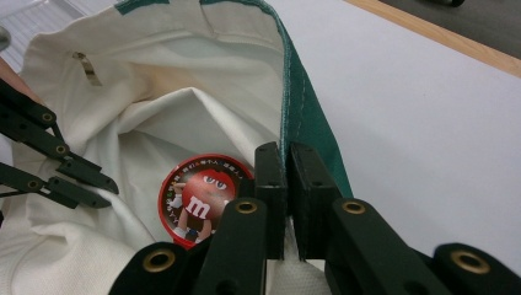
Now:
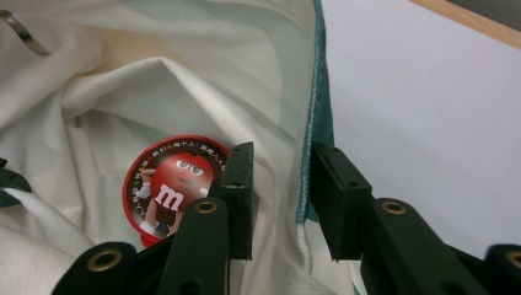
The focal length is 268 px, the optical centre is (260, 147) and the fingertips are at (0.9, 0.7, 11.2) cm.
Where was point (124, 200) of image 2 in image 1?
[160, 209]
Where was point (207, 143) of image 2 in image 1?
[228, 161]
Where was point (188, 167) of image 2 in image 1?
[213, 182]
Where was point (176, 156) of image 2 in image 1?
[203, 172]
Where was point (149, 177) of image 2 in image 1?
[180, 190]
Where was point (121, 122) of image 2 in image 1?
[151, 142]
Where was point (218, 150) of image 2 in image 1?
[238, 167]
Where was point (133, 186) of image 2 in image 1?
[167, 197]
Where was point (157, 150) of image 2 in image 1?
[187, 167]
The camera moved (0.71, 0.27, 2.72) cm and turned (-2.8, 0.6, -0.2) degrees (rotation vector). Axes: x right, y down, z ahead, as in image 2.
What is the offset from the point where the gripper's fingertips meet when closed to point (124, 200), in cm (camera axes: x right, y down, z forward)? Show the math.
In image 1: (160, 209)
Lens distortion: small
With the camera's turn undone = (160, 209) rotated by (2.8, -0.6, 0.2) degrees = (158, 195)
Shift in x = 158 - 124 = 34 px
Pixels from centre = 158 - 260 = -102 px
Depth = (focal length · move right - pixels from centre · move ahead) / shift = (268 · 0.71 - (-102) · 2.72) / 34 = (190.28 - (-277.44)) / 34 = 467.72 / 34 = 13.8 cm
Right of the camera = (x - centre x) · depth / focal length = (124 - 260) · 13.8 / 268 = -7.0 cm
Down from the camera = (y - centre y) · depth / focal length = (200 - 147) · 13.8 / 268 = 2.7 cm
From the fingertips = (right, down, depth) - fingertips = (-7.0, 2.7, 13.8) - (0.9, 0.7, 11.2) = (-7.9, 2.0, 2.6) cm
Between the fingers? no
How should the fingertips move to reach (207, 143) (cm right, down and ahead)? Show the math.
In image 1: (228, 161)
Lens distortion: small
With the camera's turn undone = (228, 161) rotated by (2.8, -0.6, 0.2) degrees = (225, 148)
Shift in x = 225 - 207 = 18 px
Pixels from centre = 225 - 260 = -35 px
Depth = (focal length · move right - pixels from centre · move ahead) / shift = (268 · 0.71 - (-35) · 2.72) / 18 = (190.28 - (-95.2)) / 18 = 285.48 / 18 = 15.9 cm
Right of the camera = (x - centre x) · depth / focal length = (207 - 260) · 15.9 / 268 = -3.1 cm
Down from the camera = (y - centre y) · depth / focal length = (143 - 147) · 15.9 / 268 = -0.2 cm
From the fingertips = (right, down, depth) - fingertips = (-3.1, -0.2, 15.9) - (0.9, 0.7, 11.2) = (-4.0, -0.9, 4.7) cm
Between the fingers? no
